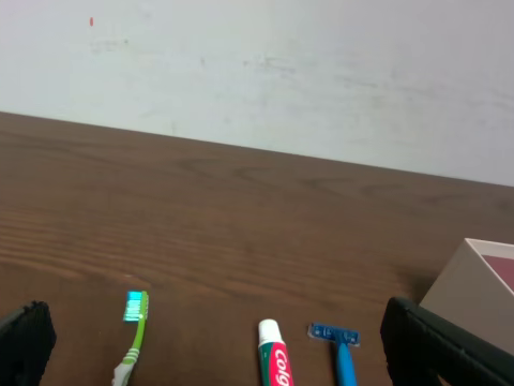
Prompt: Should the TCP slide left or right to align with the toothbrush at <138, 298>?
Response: Left.

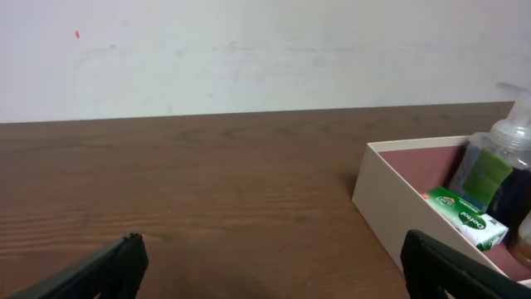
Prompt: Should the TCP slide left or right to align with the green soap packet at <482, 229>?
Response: Right.

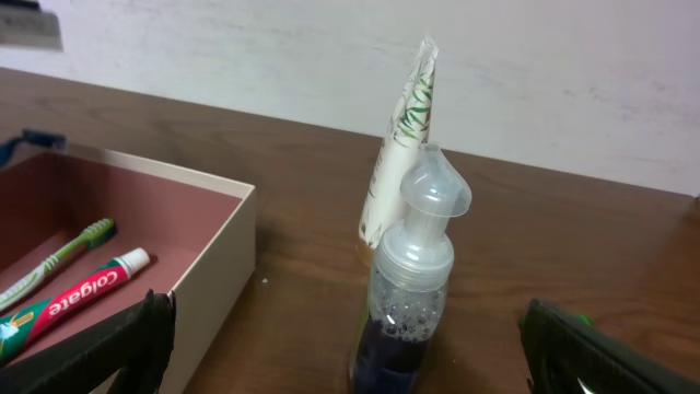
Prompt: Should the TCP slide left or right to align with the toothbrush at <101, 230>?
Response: Left.

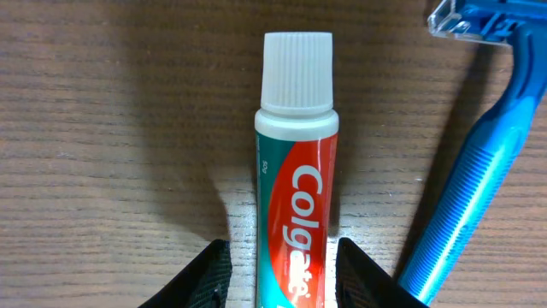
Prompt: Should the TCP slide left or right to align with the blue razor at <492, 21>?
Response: Right.

